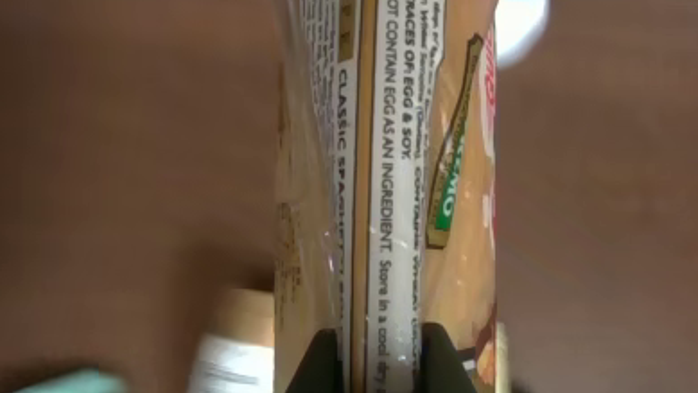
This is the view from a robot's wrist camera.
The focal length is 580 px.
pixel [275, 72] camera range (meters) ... 0.387
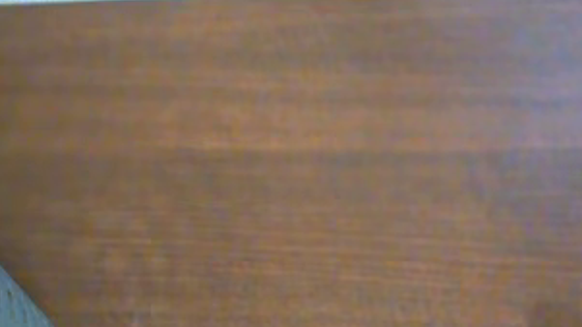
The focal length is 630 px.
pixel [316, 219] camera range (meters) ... 0.465
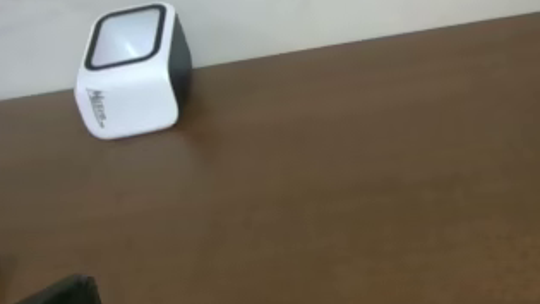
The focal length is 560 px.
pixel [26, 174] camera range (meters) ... 0.558
